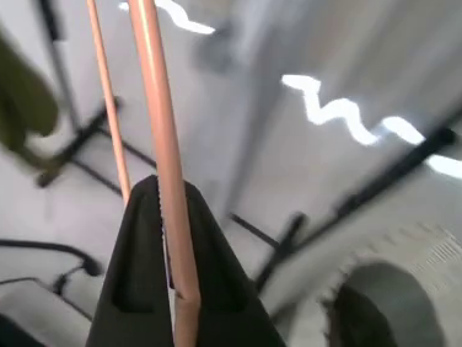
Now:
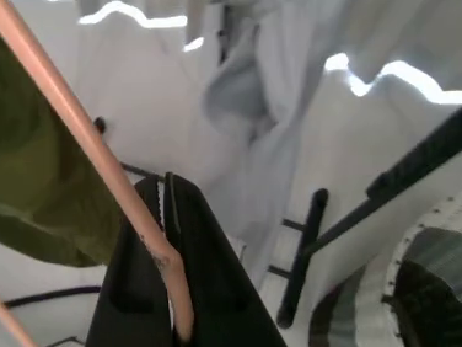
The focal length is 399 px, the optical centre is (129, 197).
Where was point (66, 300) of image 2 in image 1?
[38, 252]
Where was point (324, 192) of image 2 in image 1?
[302, 216]
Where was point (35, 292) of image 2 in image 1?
[12, 237]
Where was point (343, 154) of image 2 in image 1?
[330, 188]
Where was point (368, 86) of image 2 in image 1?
[369, 133]
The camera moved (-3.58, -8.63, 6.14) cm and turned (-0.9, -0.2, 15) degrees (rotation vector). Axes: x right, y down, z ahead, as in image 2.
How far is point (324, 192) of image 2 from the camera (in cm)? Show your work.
In image 1: (302, 216)
Lens distortion: small
Without the rotation = (302, 216) rotated by (0.9, 0.2, -15) degrees = (302, 164)
Shift in y = 164 - 192 = -28 px
Pixels from centre = 164 - 197 = -33 px
Depth = (focal length × move down - pixels from centre × move ahead) / shift = (399 × (-8.63) - (-33) × 6.14) / (-28) = (-3443.37 - (-202.62)) / (-28) = -3240.75 / (-28) = 115.7 cm
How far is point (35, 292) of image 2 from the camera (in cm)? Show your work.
In image 1: (12, 237)
Lens distortion: small
Without the rotation = (12, 237) rotated by (0.9, 0.2, -15) degrees = (27, 259)
Shift in y = 259 - 292 = -33 px
Pixels from centre = 259 - 197 = 62 px
Depth = (focal length × move down - pixels from centre × move ahead) / shift = (399 × (-8.63) - 62 × 6.14) / (-33) = (-3443.37 - 380.68) / (-33) = -3824.05 / (-33) = 115.9 cm
